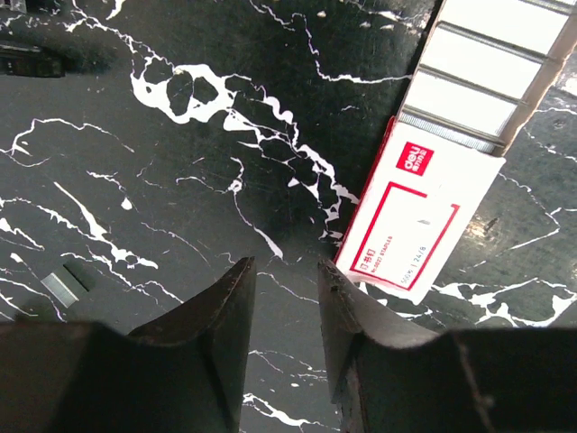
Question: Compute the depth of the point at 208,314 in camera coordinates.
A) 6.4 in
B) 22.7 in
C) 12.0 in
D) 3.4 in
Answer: D

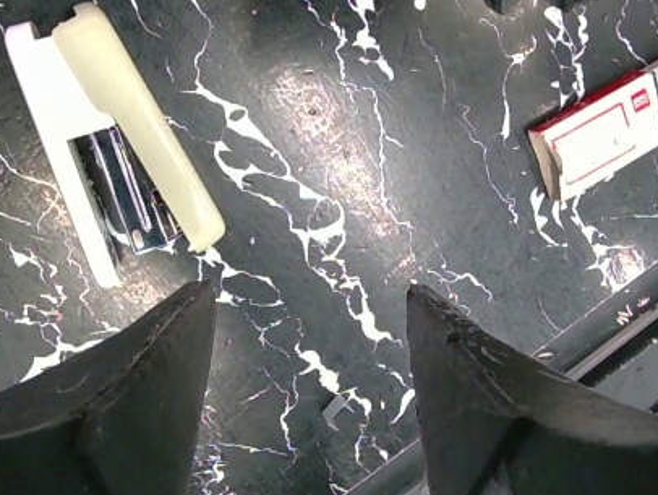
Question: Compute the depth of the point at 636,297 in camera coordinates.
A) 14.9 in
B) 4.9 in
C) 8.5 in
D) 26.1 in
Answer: A

